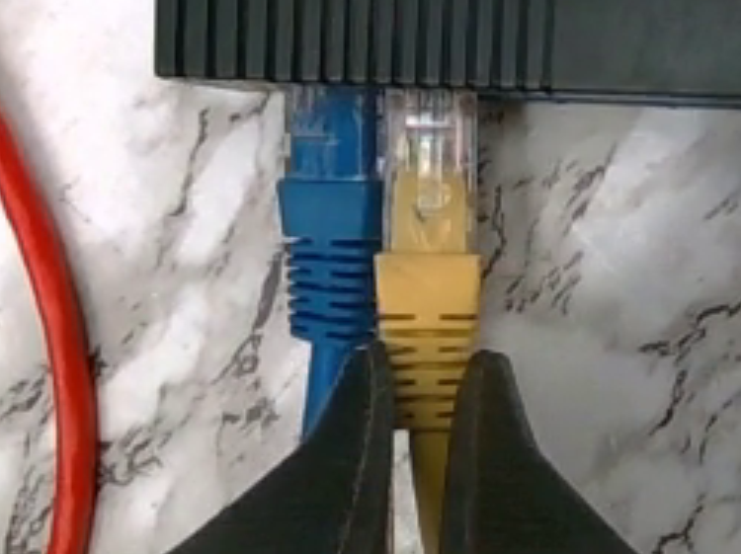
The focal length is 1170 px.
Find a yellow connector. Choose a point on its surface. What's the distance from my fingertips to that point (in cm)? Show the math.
Where the fingertips would meet: at (437, 381), depth ≈ 14.9 cm
Yellow connector: at (431, 265), depth ≈ 14.3 cm
Forward = object depth − fingertip depth = 14.3 − 14.9 = -0.6 cm
Right of the fingertips ≈ 0.0 cm
Down from the fingertips ≈ -1.5 cm
Distance = √(forward² + right² + down²) = √((-0.6)² + 0.0² + (-1.5)²) = 1.6 cm
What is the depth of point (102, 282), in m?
0.181
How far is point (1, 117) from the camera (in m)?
0.179
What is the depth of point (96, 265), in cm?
18.1
